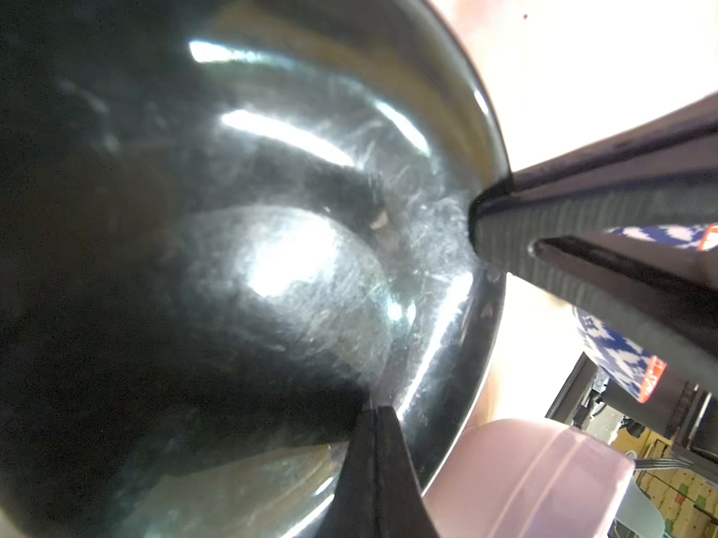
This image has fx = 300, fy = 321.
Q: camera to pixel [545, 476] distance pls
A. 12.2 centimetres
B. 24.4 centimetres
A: A. 12.2 centimetres
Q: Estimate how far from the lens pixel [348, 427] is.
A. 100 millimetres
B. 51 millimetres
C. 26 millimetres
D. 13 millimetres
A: A. 100 millimetres
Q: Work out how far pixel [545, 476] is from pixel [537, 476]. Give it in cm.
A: 0.3 centimetres
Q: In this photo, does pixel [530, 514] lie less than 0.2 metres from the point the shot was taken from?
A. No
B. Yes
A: B. Yes
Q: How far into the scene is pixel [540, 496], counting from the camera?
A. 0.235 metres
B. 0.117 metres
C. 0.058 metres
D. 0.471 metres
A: B. 0.117 metres
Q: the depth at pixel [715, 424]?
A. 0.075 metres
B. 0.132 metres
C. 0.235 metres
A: C. 0.235 metres
